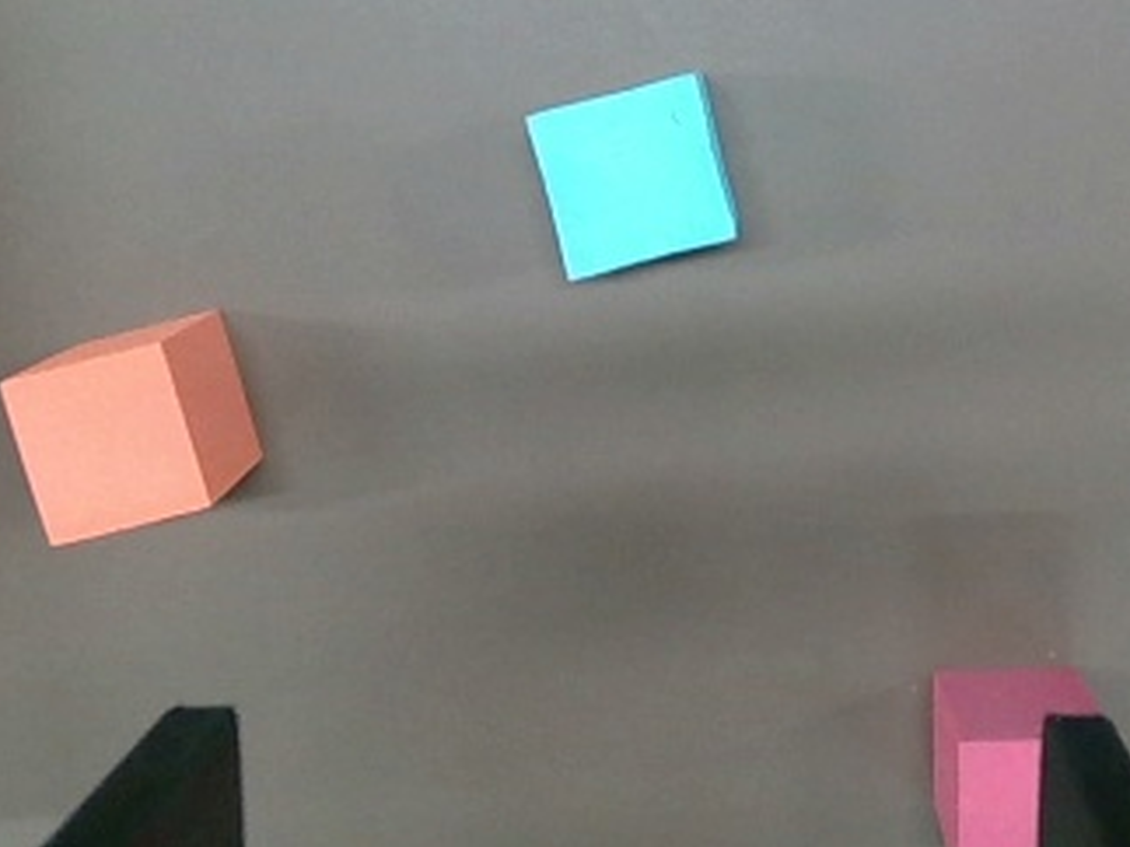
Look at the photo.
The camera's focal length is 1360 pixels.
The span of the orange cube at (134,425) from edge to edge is 0.078 meters.
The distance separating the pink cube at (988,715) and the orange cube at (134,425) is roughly 0.333 meters.
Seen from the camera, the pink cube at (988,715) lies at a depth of 0.520 meters.
